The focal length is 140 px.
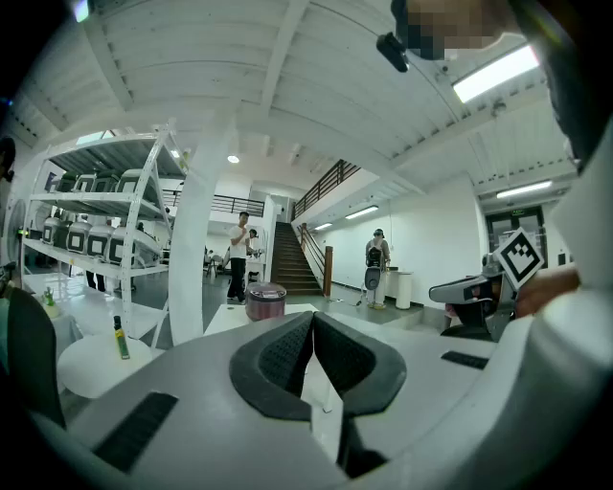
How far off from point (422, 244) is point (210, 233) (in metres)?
7.868

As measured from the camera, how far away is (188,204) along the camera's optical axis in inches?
36.98

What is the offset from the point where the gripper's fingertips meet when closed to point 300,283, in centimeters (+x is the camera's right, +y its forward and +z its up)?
(-25.7, 359.5, -100.8)

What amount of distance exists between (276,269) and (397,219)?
313.4 centimetres

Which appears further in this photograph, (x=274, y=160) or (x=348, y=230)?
(x=274, y=160)

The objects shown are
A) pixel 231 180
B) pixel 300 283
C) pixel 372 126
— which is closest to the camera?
pixel 372 126

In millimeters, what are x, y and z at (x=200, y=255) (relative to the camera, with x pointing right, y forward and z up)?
(-957, 1089, -102)

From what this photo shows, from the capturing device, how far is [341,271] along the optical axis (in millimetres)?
5008

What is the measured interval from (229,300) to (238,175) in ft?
21.105

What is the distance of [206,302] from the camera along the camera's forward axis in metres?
2.211

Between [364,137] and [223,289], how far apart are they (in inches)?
167.02

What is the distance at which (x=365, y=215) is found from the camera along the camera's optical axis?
4274 mm

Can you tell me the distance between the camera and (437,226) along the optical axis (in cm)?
229.9

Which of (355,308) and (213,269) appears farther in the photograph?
(213,269)

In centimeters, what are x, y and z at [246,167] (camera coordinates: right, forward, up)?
(-323.2, 654.4, 393.1)

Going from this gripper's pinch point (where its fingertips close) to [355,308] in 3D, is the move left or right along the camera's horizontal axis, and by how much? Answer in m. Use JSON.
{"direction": "right", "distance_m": 0.900}

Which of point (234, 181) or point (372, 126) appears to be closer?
point (372, 126)

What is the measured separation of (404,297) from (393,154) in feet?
8.612

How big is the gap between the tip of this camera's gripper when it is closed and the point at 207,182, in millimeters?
1398

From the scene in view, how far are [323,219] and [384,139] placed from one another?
3866 millimetres

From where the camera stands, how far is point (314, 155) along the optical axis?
6.378 meters

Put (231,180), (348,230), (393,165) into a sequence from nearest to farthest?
(393,165) < (348,230) < (231,180)

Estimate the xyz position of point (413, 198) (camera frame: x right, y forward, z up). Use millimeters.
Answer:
(2363, 2808, 1029)

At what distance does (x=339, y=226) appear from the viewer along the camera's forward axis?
5403 mm

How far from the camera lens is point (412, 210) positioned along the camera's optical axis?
2840 millimetres

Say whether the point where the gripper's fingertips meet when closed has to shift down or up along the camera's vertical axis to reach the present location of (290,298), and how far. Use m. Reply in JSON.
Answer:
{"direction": "down", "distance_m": 1.181}

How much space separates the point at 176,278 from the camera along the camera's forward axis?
0.865 metres
